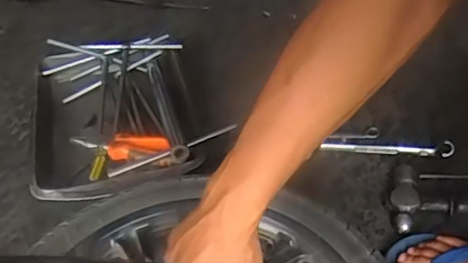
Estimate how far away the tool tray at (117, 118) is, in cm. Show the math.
Edge pixels: (32, 122), (200, 122)
Physical span ≈ 26.7 cm
Apparent span = 200 − 32 = 168 px
Focal length ≈ 500 px
Depth = focal length × physical span ÷ apparent span = 500 × 26.7 ÷ 168 = 79.5 cm
